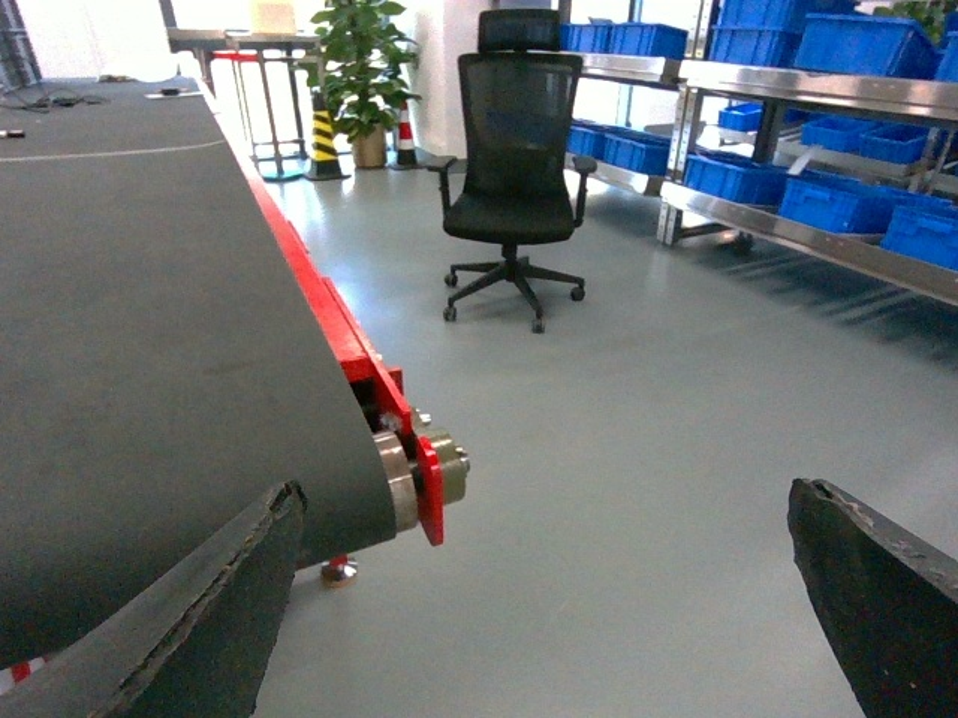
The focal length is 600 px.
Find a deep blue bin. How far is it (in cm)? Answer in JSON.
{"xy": [922, 232], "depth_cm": 208.3}
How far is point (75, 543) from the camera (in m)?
0.39
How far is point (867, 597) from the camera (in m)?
0.08
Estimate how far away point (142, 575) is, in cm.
39.2
